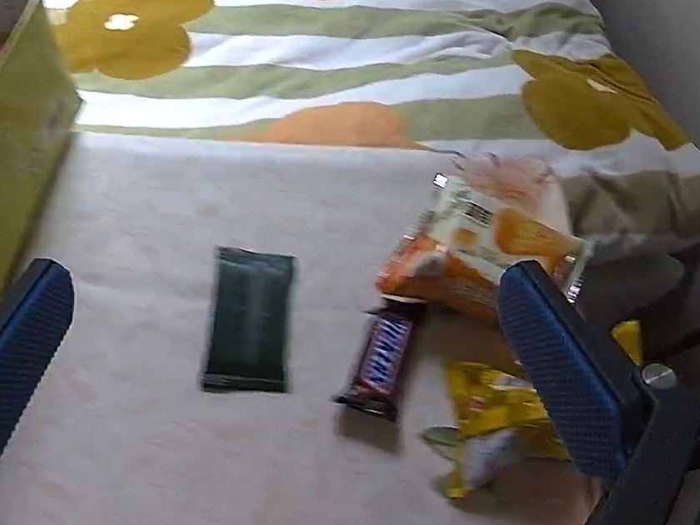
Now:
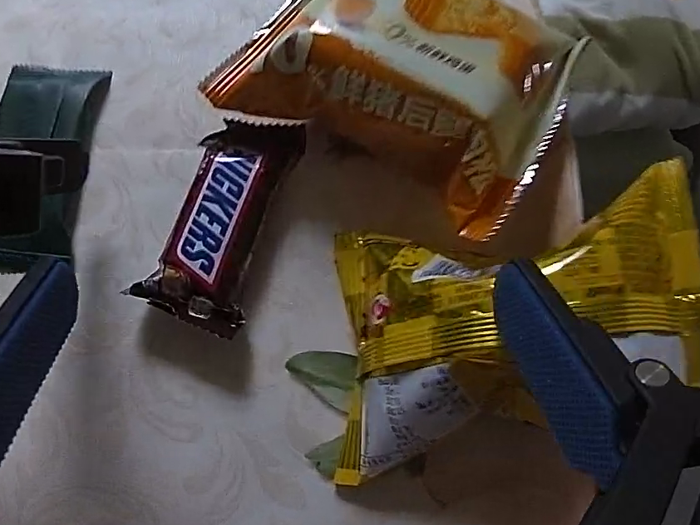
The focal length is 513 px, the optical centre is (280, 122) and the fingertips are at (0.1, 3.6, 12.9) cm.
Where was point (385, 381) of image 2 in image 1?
[479, 440]
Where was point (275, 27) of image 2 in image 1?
[416, 244]
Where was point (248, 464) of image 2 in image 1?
[400, 492]
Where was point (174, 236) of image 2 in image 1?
[360, 368]
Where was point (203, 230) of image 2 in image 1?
[377, 365]
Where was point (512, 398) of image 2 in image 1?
[544, 444]
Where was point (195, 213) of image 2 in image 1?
[371, 355]
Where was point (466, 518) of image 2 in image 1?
[518, 515]
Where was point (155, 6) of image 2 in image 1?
[319, 207]
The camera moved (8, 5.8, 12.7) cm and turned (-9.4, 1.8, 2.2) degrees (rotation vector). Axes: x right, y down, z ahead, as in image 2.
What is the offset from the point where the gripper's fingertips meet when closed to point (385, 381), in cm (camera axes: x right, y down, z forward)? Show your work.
Same point in image 1: (479, 440)
Lens distortion: too large to triangulate
Depth ~ 13.1 cm
Right of the camera ~ 3.0 cm
Down from the camera ~ 7.4 cm
Offset = (right, down, depth) - fingertips = (3.0, 7.4, 13.1) - (0.1, 3.6, 12.9) = (2.9, 3.8, 0.2) cm
Would closing now pinch that exact spot? no
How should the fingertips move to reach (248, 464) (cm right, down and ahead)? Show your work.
Same point in image 1: (400, 492)
Lens distortion: too large to triangulate
Depth ~ 14.2 cm
Right of the camera ~ -1.1 cm
Down from the camera ~ 11.3 cm
Offset = (right, down, depth) - fingertips = (-1.1, 11.3, 14.2) - (0.1, 3.6, 12.9) = (-1.2, 7.7, 1.3) cm
Would closing now pinch that exact spot? no
